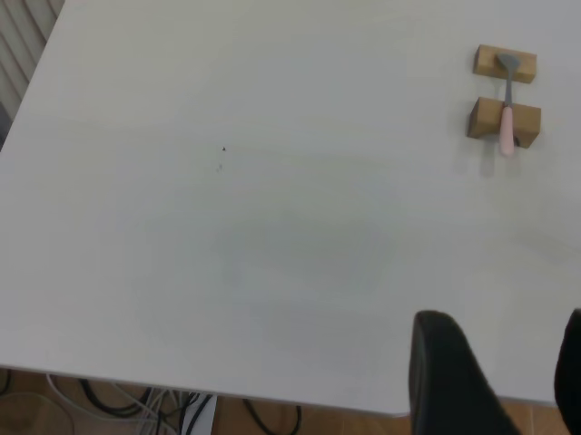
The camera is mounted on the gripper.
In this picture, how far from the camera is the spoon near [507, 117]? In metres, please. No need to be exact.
Looks like 0.54 metres.
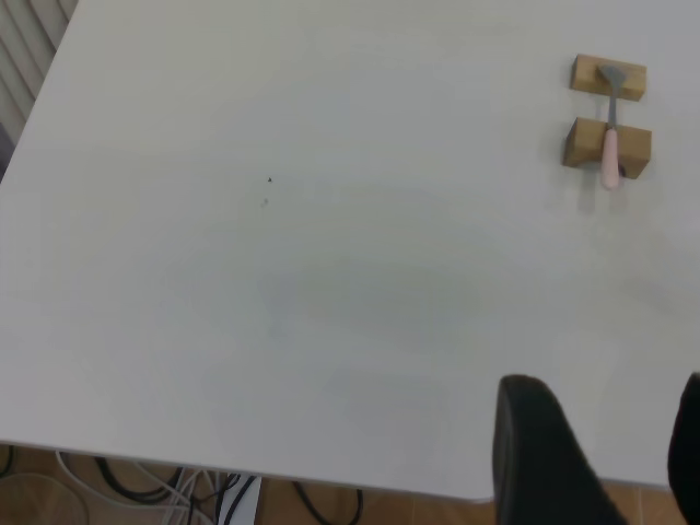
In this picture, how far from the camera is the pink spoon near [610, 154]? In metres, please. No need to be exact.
Looks like 0.53 metres.
